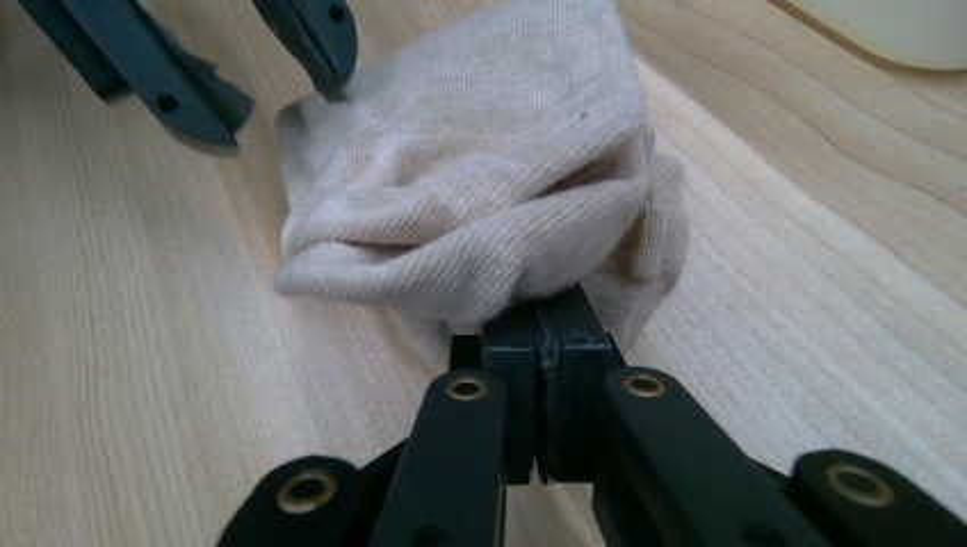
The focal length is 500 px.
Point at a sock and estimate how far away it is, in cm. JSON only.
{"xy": [480, 194], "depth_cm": 7.9}
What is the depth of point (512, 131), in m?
0.092
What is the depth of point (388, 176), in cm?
9.1
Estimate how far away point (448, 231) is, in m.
0.079
